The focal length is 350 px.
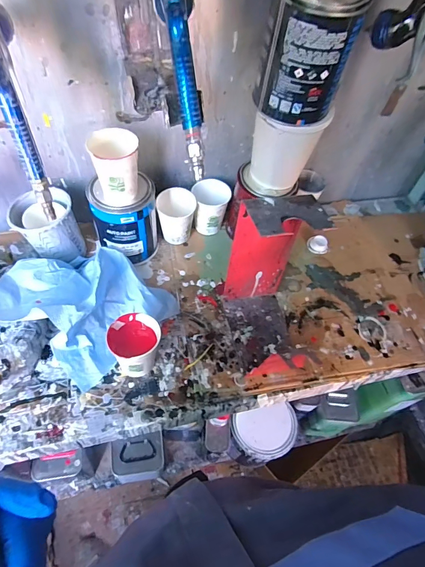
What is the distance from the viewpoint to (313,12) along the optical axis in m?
0.397

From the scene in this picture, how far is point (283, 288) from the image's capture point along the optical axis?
66.3 cm

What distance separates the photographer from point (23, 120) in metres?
0.362

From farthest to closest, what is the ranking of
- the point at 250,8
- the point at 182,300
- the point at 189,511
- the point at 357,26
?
the point at 182,300 > the point at 250,8 > the point at 357,26 > the point at 189,511

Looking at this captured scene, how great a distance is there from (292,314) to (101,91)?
461 mm

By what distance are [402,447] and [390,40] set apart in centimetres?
135.3

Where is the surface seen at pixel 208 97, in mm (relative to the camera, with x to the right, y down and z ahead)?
(-6, -280, 560)

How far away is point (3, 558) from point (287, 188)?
58.3 centimetres

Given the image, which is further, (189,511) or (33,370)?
(33,370)

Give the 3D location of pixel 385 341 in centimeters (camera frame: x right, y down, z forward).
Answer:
(30.4, 10.5, 62.3)

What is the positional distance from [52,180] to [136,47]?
253 millimetres

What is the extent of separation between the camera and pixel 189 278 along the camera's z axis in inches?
25.56

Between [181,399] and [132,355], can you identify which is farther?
[181,399]

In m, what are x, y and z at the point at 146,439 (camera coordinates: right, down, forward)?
(-0.160, 0.383, 0.833)

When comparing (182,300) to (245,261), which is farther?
(182,300)

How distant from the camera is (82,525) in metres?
1.117

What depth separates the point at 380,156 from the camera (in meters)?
0.771

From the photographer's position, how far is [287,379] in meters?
0.559

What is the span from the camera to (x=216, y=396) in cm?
53.3

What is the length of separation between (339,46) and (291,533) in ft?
1.645

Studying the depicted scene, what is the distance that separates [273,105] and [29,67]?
321mm

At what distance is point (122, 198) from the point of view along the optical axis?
0.559 m

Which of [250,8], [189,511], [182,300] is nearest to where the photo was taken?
[189,511]
